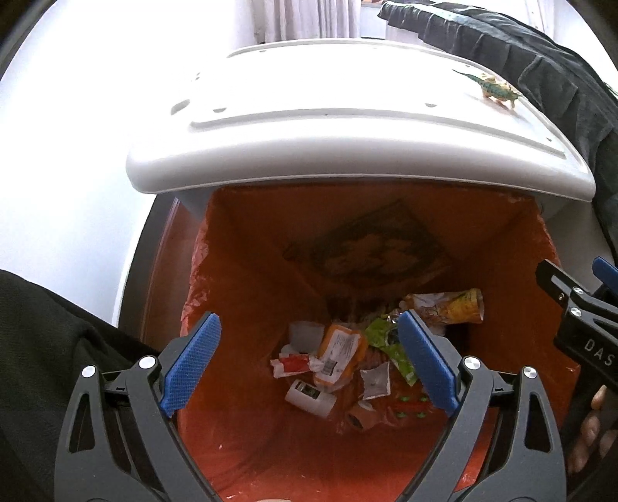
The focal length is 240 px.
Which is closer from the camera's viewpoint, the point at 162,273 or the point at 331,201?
the point at 331,201

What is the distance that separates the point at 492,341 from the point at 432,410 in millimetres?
174

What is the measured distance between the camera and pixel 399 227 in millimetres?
232

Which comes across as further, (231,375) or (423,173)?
(231,375)

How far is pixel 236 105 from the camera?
7.95 inches

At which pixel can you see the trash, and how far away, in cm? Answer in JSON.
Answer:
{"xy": [347, 355], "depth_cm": 36.2}

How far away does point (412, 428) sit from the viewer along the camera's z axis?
293mm

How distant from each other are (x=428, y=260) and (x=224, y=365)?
0.270m

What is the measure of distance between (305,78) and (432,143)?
0.596 ft

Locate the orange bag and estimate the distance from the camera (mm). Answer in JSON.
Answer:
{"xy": [247, 270], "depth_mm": 234}

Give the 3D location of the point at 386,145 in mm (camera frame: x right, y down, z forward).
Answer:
(53, -74, 148)

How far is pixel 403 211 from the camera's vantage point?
0.212m

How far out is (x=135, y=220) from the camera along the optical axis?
449 mm

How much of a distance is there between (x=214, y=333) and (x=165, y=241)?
1.852ft

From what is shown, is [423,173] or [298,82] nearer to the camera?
[423,173]

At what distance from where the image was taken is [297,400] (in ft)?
1.093

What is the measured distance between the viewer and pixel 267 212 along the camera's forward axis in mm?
219

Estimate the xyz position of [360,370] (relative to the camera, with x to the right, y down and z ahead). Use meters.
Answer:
(0.077, 0.182, 0.325)

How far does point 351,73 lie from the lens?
9.49 inches
